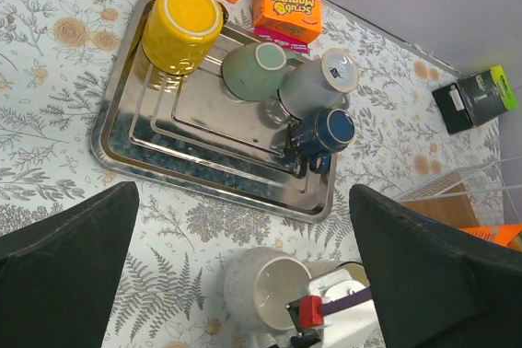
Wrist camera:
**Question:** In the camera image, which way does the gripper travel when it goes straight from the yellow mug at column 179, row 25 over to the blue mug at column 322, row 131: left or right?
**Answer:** Right

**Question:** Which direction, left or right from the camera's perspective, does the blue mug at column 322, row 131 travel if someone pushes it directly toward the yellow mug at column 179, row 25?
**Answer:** Left

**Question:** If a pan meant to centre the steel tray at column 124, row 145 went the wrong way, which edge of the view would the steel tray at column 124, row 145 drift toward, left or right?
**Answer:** Left

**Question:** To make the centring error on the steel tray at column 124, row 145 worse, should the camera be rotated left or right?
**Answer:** Right

